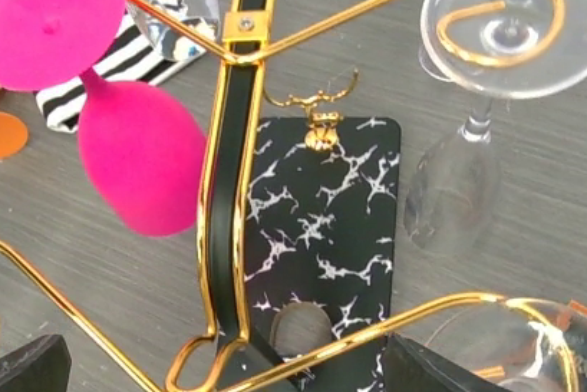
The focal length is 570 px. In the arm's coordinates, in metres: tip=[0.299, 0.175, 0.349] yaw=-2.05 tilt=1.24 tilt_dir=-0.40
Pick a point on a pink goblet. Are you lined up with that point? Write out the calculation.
Pink goblet: pixel (49, 23)
Going straight down, the gripper lands at: (255, 381)
Gap right in the picture: about -0.092 m
Gap up in the picture: about 0.165 m
Picture right, in the arm's axes = (cos(yaw), sin(yaw)) = (cos(-2.05), sin(-2.05)) = (-0.461, -0.887)
Picture up, in the arm's axes = (-sin(yaw), cos(yaw)) = (0.887, -0.461)
Move = gap right * picture right + gap up * picture up = -0.092 * (-0.461, -0.887) + 0.165 * (0.887, -0.461) = (0.189, 0.006) m
New position = tip + move = (0.299, 0.175) + (0.189, 0.006) = (0.488, 0.181) m
Distance to move = sqrt(0.189^2 + 0.006^2) = 0.189 m
Lined up (within 0.02 m)? 0.189 >= 0.02, so no
